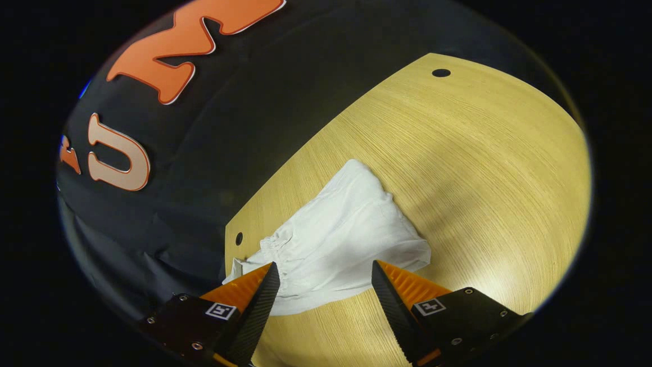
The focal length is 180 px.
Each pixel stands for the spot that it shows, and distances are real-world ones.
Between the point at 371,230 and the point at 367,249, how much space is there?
0.03 m

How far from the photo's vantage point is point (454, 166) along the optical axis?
226 mm

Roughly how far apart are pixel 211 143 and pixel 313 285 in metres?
0.44

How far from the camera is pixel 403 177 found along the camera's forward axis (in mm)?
283

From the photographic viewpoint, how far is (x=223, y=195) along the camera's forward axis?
0.55 m

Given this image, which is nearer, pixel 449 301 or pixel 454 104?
pixel 449 301

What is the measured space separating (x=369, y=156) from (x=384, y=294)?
30.0 cm

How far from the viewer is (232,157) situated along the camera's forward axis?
0.46 metres

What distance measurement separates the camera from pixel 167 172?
1.222 feet

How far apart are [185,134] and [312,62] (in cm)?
37.3

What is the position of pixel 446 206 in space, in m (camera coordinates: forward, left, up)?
(0.213, -0.173, -0.036)

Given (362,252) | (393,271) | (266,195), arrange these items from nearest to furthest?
(393,271) < (362,252) < (266,195)

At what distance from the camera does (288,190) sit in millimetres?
483

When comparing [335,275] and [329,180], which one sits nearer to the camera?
[335,275]

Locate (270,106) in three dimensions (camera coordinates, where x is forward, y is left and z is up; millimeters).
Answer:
(393, 135, 219)

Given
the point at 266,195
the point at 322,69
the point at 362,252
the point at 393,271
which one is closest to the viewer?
the point at 393,271

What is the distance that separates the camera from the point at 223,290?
8.2cm

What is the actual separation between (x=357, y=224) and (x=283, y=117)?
0.36 m

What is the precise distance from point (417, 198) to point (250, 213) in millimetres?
519

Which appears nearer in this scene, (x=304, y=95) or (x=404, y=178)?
(x=404, y=178)

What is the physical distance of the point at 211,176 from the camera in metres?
0.47

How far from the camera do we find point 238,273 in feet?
1.37

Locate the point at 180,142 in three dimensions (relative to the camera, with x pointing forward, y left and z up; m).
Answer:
(0.339, 0.372, 0.124)
